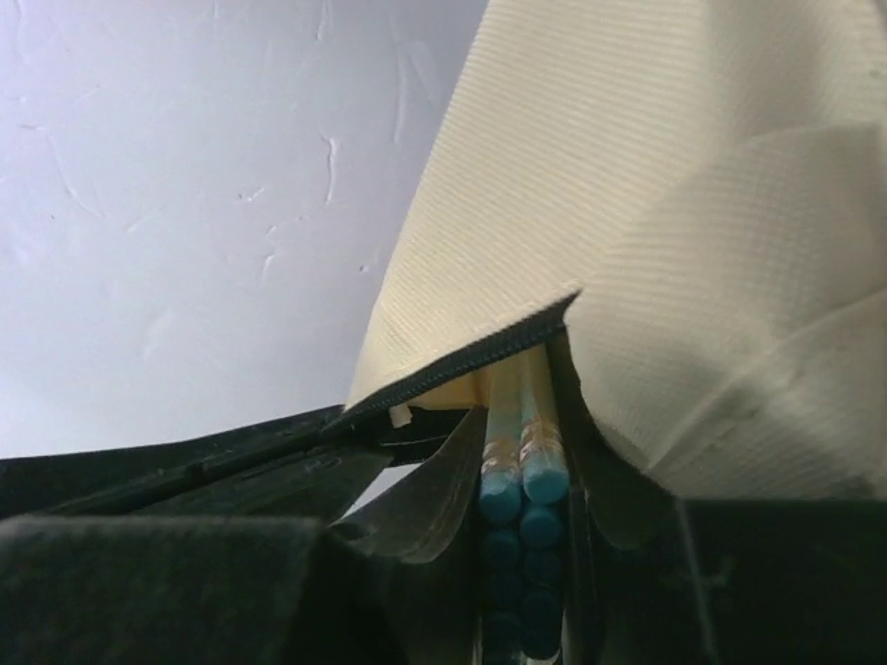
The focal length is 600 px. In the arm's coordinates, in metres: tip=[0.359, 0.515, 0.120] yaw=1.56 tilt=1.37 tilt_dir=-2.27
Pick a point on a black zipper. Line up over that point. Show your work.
Black zipper: at (538, 329)
Where the gripper would land: (501, 409)
Error right in the picture ≈ 0.038 m
Error up in the picture ≈ 0.027 m
Picture right, in the arm's axes = (cos(yaw), sin(yaw)) = (cos(1.56), sin(1.56)) = (0.011, 1.000)
Picture up, in the arm's axes = (-sin(yaw), cos(yaw)) = (-1.000, 0.011)
Move = error right · picture right + error up · picture up = 0.038 · (0.011, 1.000) + 0.027 · (-1.000, 0.011) = (-0.027, 0.038) m
New position = tip + move = (0.359, 0.515) + (-0.027, 0.038) = (0.332, 0.553) m
Length of the move = √((-0.027)² + 0.038²) = 0.047 m
Lined up to begin with (within 0.02 m)? 0.047 ≥ 0.02, so no
